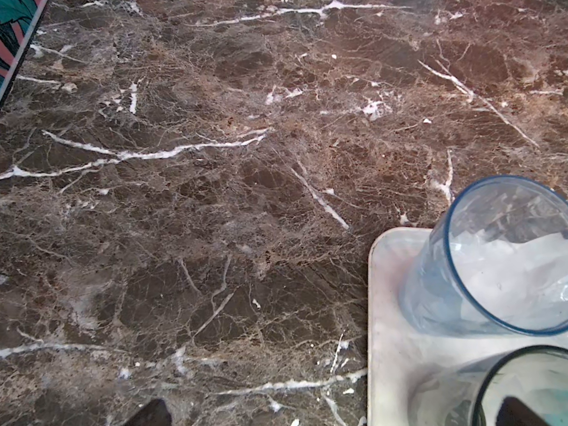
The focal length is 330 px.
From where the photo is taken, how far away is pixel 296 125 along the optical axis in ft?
1.223

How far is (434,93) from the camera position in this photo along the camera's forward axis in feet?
1.244

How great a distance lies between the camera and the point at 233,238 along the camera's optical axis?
32.7cm

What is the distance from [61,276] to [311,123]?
27.3 centimetres

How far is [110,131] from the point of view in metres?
0.383

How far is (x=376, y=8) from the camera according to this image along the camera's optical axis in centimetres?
43.9

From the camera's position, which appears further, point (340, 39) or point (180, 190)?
point (340, 39)

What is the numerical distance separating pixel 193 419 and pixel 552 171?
41.9 cm

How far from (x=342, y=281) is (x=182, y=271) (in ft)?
0.479

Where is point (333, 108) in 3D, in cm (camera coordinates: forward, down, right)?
(37.9, -11.1, 5.9)

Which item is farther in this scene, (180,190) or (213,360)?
(180,190)

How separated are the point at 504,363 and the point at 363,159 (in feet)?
0.803

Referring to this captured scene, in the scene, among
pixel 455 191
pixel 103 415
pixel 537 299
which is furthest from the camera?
pixel 455 191

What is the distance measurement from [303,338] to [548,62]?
1.442 ft

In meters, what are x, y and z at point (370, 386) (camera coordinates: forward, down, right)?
(0.258, 0.131, 0.070)

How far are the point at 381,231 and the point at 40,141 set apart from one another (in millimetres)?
358

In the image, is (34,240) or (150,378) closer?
(150,378)

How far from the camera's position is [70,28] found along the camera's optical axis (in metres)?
0.445

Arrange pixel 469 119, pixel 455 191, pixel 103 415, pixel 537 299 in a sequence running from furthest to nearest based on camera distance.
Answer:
1. pixel 469 119
2. pixel 455 191
3. pixel 103 415
4. pixel 537 299

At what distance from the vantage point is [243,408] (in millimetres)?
270

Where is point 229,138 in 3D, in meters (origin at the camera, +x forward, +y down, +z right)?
(0.372, -0.074, -0.055)

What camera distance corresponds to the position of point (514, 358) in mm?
139

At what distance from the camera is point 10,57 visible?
1.608ft
